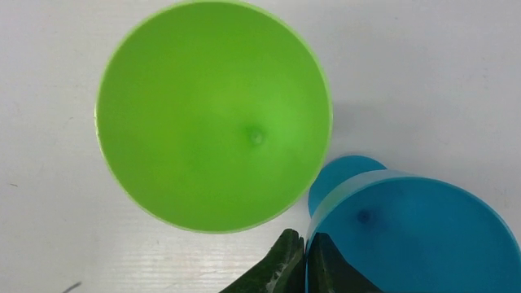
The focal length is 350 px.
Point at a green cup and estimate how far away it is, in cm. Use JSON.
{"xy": [214, 110], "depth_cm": 17.9}
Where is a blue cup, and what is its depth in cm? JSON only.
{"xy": [416, 232], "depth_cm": 18.7}
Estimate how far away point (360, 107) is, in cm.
28.8
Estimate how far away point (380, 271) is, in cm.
18.6
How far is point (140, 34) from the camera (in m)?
0.122
